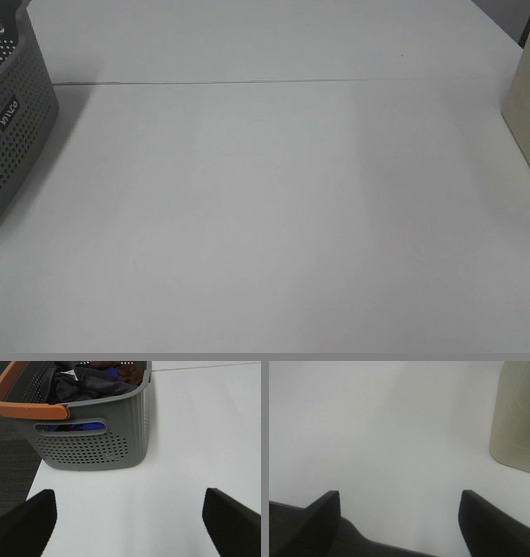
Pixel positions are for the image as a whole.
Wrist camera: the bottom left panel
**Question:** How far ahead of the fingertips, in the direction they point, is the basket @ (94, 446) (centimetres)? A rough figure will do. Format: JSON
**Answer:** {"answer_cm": 25}

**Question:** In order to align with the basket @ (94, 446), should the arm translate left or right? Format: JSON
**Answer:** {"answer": "left"}

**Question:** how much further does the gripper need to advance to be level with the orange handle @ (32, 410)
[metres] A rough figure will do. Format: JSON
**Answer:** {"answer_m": 0.20}

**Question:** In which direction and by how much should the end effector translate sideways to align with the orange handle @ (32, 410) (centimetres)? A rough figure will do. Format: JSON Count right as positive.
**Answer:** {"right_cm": -14}

